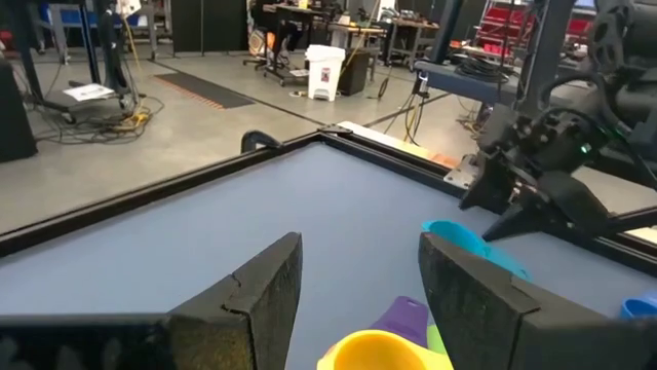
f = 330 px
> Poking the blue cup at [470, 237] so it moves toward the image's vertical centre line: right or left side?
right
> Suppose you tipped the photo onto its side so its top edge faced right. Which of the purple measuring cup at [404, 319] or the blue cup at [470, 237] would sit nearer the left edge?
the purple measuring cup
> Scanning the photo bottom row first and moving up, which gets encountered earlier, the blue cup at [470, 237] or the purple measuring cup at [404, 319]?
the purple measuring cup
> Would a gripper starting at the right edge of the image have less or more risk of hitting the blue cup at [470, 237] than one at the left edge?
more
